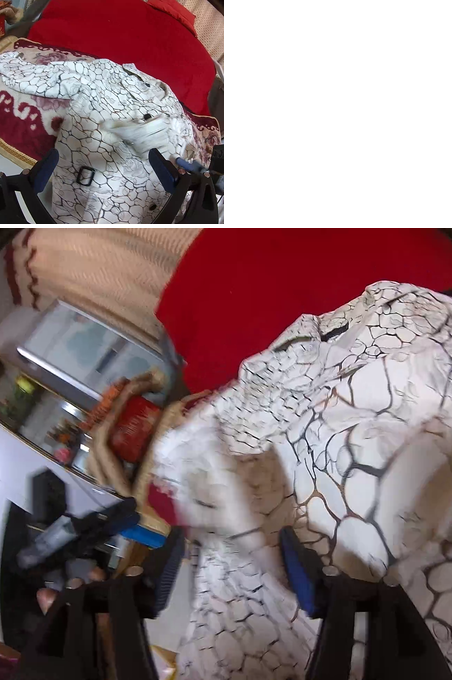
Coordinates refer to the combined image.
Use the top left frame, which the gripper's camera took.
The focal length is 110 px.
Q1. Compute the depth of pixel (134, 177) in camera coordinates.
A1. approx. 18.1 cm

Q2. How far is it from pixel (37, 74) over to pixel (32, 193)?
A2. approx. 27.1 cm

Q3. Find the depth of pixel (105, 111).
A3. approx. 25.2 cm

Q4. Guess how far pixel (37, 74) is from the lens.
A4. approx. 20.9 cm

Q5. camera to pixel (25, 94) distance pls
A5. approx. 19.2 cm

